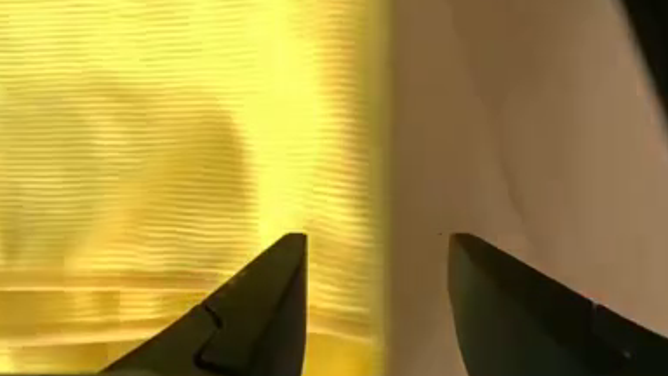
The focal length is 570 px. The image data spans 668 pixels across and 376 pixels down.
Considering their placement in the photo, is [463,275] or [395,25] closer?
[463,275]

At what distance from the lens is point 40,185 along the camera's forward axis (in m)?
0.172

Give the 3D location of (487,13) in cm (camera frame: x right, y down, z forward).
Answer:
(5.1, -5.8, 18.4)

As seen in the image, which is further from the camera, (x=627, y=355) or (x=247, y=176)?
(x=247, y=176)

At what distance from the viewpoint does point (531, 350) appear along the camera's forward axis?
2.89 inches

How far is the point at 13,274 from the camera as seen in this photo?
0.169 m

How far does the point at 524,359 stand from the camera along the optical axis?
75 millimetres

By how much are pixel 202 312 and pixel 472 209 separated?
0.121 metres

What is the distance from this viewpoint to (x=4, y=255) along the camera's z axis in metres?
0.170

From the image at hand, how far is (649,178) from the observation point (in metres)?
0.173

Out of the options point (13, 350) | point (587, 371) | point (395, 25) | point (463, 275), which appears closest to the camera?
point (587, 371)

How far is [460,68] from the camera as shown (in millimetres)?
183

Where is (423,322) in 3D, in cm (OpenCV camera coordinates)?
(2.7, 4.1, 17.5)

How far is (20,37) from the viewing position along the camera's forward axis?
0.171 meters

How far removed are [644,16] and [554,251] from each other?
8.2cm

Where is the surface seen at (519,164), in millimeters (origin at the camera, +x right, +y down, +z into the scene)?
(59, -8, 178)

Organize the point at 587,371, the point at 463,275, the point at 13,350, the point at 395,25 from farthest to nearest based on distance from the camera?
the point at 395,25, the point at 13,350, the point at 463,275, the point at 587,371

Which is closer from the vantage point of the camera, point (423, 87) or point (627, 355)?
point (627, 355)

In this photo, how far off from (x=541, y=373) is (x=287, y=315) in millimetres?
34

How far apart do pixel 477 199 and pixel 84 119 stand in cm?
12.5

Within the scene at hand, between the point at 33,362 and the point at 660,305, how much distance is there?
0.184 meters

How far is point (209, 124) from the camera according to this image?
0.560ft
